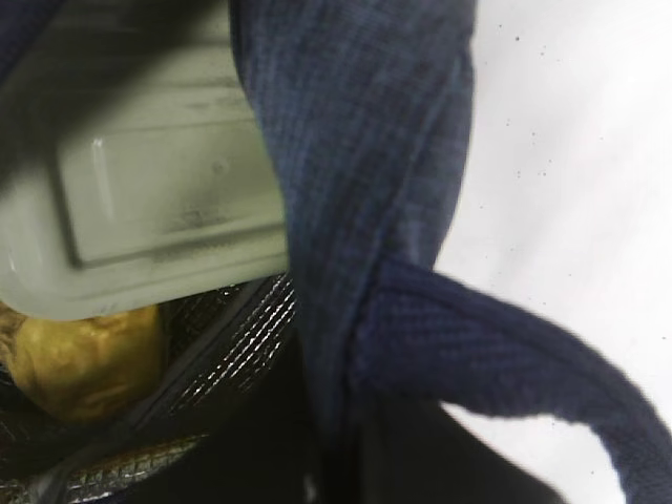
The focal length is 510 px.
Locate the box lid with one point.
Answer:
(158,189)

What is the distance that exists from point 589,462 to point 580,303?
9.5cm

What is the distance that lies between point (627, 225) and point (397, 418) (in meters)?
0.25

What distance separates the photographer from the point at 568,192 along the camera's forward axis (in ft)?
0.89

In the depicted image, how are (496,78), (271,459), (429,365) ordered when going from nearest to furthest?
(271,459), (429,365), (496,78)

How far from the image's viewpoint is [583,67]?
26.1cm

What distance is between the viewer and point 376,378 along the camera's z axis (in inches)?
3.36

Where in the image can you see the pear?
(85, 356)

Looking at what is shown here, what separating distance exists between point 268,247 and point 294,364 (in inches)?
4.50

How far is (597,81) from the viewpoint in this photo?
0.26 metres

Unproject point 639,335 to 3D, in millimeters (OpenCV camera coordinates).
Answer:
(166, 56, 286)

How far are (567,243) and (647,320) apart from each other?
65mm

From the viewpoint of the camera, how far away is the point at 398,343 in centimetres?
9.4

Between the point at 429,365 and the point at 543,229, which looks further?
the point at 543,229

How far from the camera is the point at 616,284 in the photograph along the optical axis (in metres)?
0.28

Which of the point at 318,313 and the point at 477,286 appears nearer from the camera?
the point at 318,313

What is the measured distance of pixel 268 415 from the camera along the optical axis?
0.08m

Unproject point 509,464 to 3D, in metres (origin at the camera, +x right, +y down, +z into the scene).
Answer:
(0.021, 0.028, 0.064)

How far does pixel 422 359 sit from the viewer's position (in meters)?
0.09
